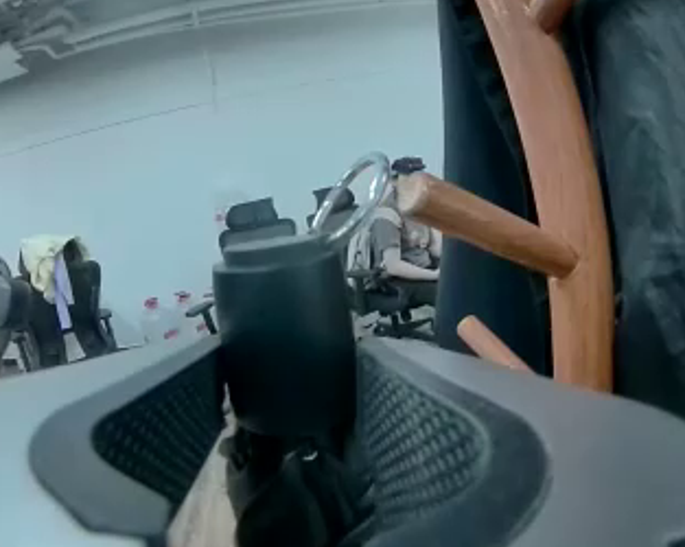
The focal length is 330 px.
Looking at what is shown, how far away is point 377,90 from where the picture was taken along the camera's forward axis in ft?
9.287

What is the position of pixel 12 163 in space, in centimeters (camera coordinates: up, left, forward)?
(84.2, 310.2, 210.3)

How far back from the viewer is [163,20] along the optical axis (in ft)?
6.210

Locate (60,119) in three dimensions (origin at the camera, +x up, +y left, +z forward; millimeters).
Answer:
(1270, 2582, 2145)

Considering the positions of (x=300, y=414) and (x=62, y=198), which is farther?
(x=62, y=198)

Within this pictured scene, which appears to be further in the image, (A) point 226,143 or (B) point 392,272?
(A) point 226,143

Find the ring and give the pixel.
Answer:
[360, 187]

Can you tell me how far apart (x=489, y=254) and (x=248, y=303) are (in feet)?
0.771

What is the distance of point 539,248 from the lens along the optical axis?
134 mm

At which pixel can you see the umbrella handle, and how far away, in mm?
(283, 331), 90 mm

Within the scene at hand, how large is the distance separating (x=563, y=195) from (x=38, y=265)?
6.002 feet

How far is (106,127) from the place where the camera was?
2.283m

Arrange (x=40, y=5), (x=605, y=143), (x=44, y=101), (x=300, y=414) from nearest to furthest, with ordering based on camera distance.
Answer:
(x=300, y=414) < (x=605, y=143) < (x=40, y=5) < (x=44, y=101)

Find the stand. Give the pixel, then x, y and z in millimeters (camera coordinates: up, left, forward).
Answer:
[530,110], at (70, -90, 133)

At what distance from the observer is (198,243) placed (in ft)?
8.762

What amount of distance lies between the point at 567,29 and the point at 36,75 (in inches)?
153.47

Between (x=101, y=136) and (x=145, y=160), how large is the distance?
1.620 feet

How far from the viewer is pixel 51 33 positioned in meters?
1.582

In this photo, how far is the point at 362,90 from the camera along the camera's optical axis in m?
2.791

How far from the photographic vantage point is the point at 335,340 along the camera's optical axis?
0.317 feet
